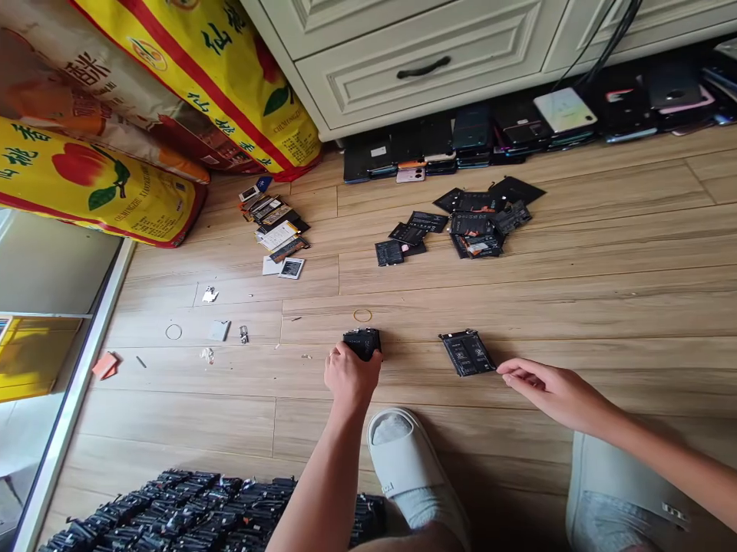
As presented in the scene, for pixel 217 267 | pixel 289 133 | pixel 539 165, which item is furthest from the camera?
pixel 217 267

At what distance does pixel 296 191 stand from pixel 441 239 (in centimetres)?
50.0

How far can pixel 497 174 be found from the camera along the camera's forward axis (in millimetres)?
582

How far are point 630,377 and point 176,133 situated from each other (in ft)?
4.142

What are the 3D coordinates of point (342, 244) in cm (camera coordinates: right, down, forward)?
(-6.8, -11.1, 63.0)

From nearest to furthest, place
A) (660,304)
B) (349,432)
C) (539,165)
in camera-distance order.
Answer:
(349,432) → (660,304) → (539,165)

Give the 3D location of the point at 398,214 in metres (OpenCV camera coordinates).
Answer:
(0.076, -0.208, 0.616)

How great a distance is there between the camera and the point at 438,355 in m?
0.495

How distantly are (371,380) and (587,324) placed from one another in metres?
0.421

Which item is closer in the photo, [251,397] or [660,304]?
[660,304]

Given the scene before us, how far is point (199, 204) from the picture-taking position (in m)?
0.840

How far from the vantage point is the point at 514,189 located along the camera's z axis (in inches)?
21.93

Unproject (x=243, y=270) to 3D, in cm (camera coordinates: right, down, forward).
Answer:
(-37.4, -2.1, 70.3)

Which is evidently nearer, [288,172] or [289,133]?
[289,133]

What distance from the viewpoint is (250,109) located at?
52.4 cm

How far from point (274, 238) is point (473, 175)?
1.869 ft

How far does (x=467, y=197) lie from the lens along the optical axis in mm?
537

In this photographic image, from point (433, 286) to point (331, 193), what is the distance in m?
0.468

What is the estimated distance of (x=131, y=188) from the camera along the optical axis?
0.624 metres

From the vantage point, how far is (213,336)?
66.4 centimetres

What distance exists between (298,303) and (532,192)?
0.653m

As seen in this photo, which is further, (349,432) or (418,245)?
(418,245)

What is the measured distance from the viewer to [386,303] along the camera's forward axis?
551 mm
